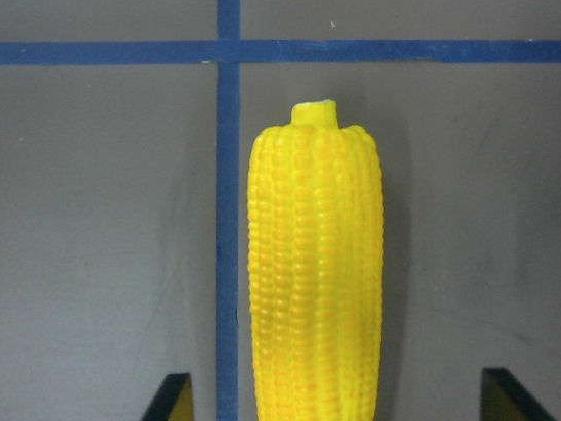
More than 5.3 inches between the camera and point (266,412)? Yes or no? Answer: Yes
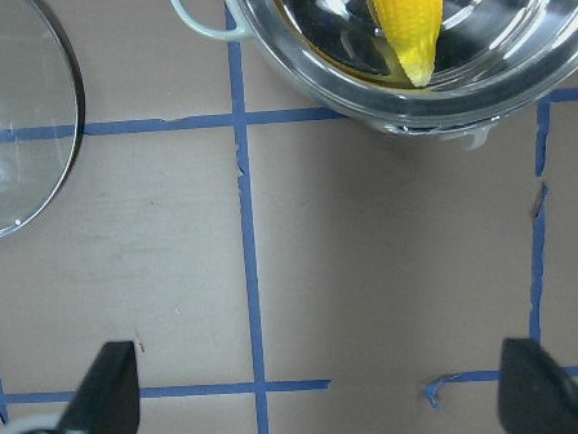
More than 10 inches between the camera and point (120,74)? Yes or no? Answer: Yes
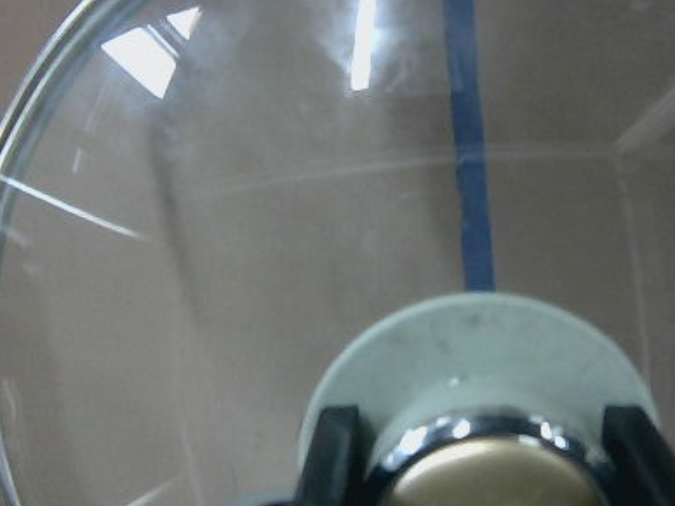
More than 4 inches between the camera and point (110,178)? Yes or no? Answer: Yes
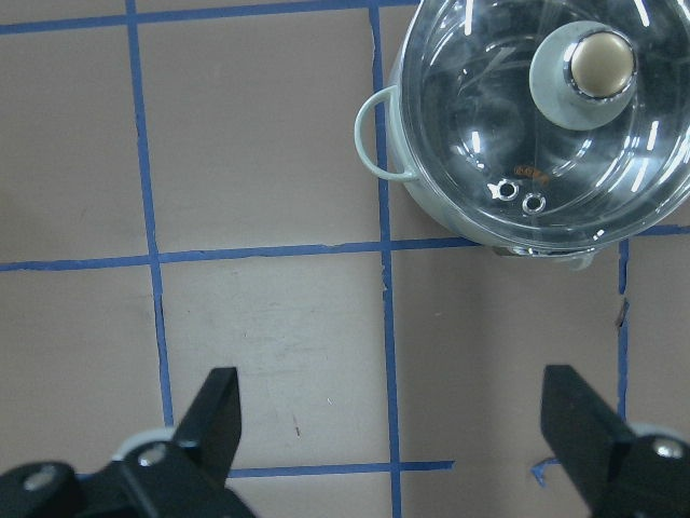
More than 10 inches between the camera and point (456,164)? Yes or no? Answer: Yes
